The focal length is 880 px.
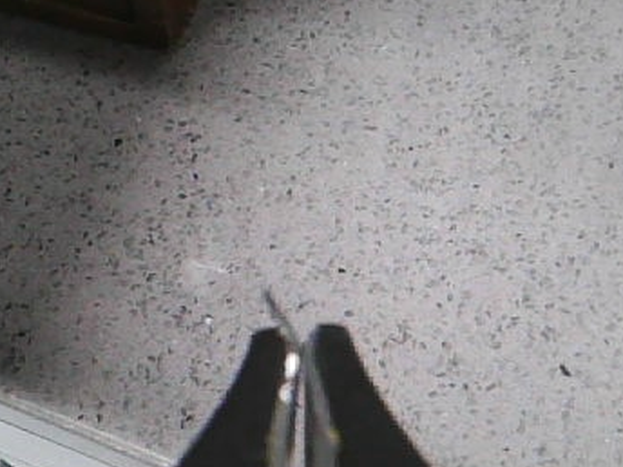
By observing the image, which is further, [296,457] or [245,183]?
[245,183]

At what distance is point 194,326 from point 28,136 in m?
0.094

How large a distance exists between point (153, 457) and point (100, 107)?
0.406ft

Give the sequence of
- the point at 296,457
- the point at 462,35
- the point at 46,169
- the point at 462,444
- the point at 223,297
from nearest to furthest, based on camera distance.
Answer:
the point at 296,457, the point at 462,444, the point at 223,297, the point at 46,169, the point at 462,35

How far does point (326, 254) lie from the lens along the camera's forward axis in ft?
0.948

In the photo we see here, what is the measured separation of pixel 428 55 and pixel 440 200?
0.197 ft

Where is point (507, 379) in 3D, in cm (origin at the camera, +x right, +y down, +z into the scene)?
(5.8, 4.3, 27.0)

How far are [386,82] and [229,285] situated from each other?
0.094m

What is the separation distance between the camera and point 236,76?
0.319 m

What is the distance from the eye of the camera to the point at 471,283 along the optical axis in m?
0.283

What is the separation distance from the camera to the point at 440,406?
26.7cm

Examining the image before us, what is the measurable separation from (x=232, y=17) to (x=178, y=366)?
13.5 cm

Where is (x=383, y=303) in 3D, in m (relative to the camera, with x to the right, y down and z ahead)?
(0.022, 0.022, 0.281)

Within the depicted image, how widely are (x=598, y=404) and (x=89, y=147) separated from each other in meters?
0.184

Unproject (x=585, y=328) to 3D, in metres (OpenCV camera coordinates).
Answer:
(0.084, 0.029, 0.276)

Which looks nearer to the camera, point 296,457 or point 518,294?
point 296,457

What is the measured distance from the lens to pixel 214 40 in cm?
32.6

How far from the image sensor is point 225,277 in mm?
286

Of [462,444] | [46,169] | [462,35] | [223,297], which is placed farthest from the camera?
[462,35]

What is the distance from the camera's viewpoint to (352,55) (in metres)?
0.322

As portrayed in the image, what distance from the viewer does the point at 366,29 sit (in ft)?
1.073

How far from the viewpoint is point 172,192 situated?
0.299 m
